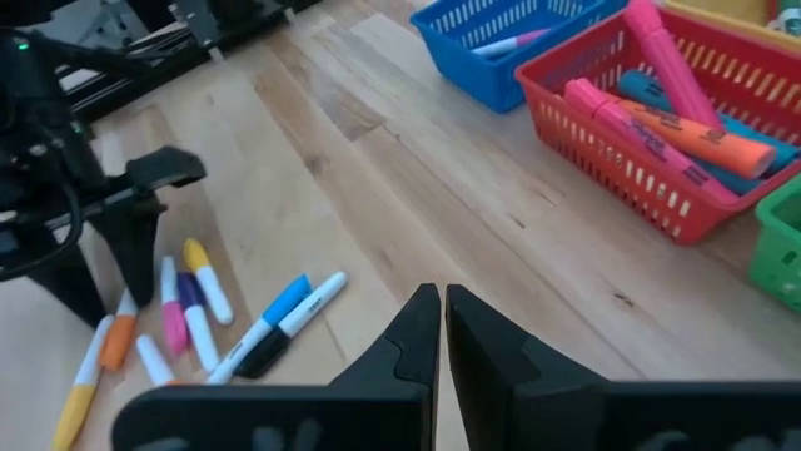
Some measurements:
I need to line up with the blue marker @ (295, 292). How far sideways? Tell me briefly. Roughly 7.9 centimetres to the left for the blue marker @ (295, 292).
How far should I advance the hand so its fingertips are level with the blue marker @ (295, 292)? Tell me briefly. I'd say 13.6 centimetres.
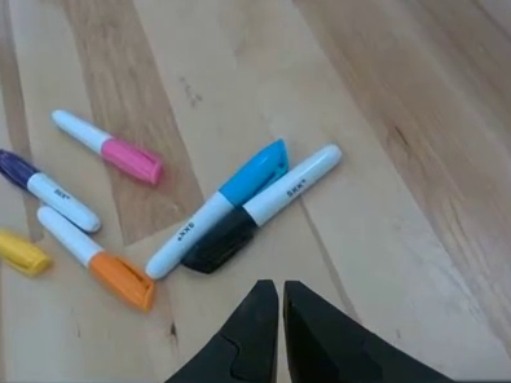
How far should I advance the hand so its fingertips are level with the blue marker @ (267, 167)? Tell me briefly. I'd say 9.6 centimetres.
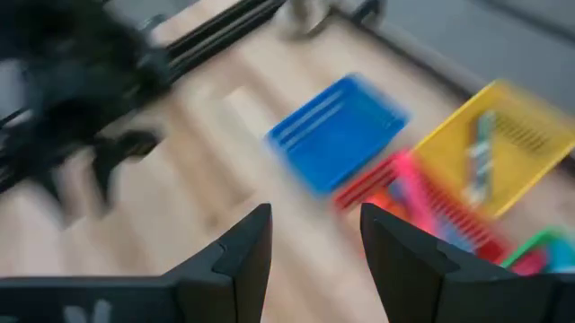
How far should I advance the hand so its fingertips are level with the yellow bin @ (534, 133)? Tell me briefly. I'd say 25.5 centimetres.
